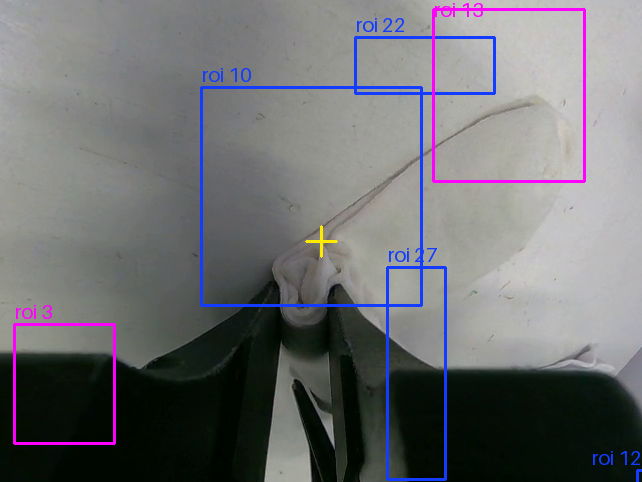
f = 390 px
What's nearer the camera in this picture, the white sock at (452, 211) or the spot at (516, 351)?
the white sock at (452, 211)
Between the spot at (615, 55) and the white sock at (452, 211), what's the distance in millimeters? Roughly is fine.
105 mm
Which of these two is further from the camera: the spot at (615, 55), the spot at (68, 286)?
the spot at (615, 55)
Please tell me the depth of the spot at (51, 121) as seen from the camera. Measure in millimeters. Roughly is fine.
90 mm
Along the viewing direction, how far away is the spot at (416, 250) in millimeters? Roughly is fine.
175 mm
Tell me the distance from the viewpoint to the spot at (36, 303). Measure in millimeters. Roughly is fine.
110 mm
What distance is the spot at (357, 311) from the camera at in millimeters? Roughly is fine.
111 mm
